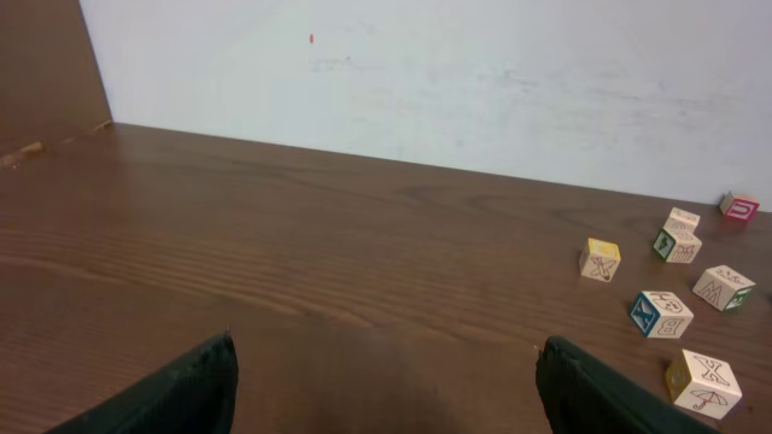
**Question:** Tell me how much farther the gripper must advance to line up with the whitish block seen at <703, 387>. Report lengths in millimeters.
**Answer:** 117 millimeters

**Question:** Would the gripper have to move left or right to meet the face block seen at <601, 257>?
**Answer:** Right

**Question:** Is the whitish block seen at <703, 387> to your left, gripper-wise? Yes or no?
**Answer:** No

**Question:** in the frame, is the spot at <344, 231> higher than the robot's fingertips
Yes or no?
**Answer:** Yes

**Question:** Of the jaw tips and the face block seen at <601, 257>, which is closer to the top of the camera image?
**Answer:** The face block seen at <601, 257>

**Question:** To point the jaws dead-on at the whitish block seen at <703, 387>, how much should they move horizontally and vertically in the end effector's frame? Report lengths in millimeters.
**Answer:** 216 millimeters to the right, 149 millimeters down

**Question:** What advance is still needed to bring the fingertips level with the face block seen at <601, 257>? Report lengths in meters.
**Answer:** 0.267 meters

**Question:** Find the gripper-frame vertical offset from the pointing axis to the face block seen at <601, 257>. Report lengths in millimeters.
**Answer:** 137 millimeters down

